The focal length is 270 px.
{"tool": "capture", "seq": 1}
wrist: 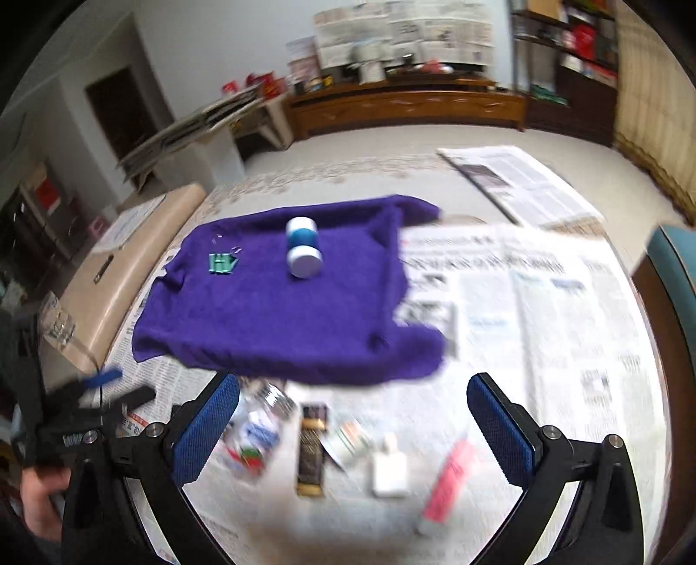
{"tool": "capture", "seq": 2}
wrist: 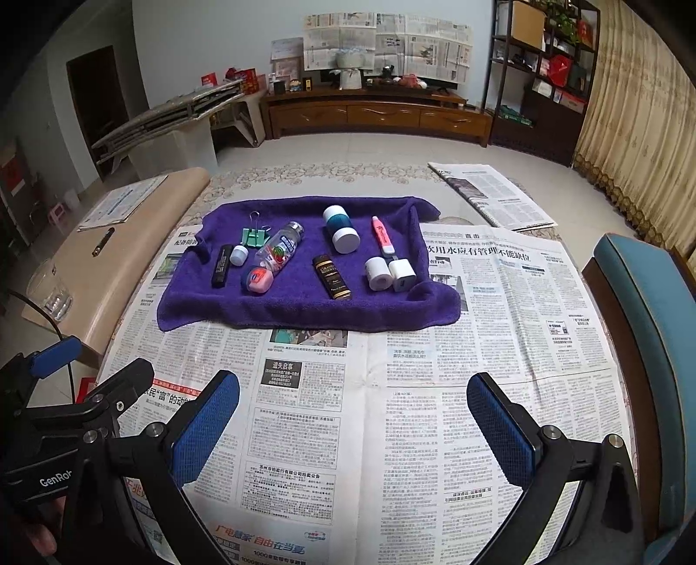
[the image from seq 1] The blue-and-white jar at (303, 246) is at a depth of 0.28 m.
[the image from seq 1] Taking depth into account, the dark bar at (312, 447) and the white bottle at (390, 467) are 0.06 m apart.
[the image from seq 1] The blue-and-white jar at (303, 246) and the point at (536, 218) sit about 0.31 m from each other.
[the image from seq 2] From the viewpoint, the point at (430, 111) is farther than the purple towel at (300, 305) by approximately 1.36 m.
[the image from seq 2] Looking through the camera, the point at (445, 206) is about 0.46 m away.
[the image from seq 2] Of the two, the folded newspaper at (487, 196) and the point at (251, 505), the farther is the folded newspaper at (487, 196).
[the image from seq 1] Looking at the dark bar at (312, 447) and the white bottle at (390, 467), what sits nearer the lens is the white bottle.
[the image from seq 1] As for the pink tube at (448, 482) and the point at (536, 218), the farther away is the point at (536, 218).
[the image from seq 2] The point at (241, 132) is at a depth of 1.70 m.
